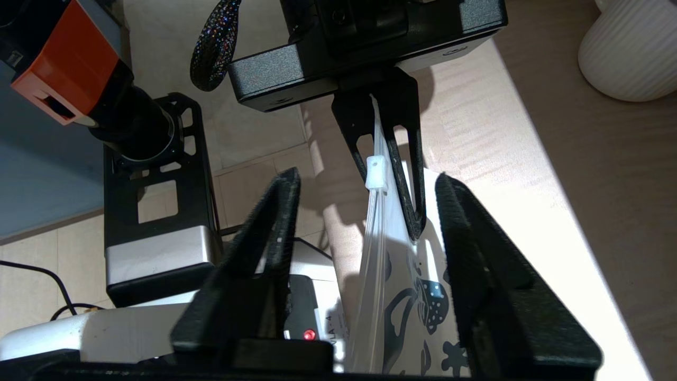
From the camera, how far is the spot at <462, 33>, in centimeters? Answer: 15.9 cm
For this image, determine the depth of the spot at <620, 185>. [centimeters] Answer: 28.5 cm
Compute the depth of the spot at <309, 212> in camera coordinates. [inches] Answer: 42.1 in
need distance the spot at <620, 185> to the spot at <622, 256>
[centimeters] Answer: 6.1 cm
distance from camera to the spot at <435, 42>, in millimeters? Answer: 161 mm
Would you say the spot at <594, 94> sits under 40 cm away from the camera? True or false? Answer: true
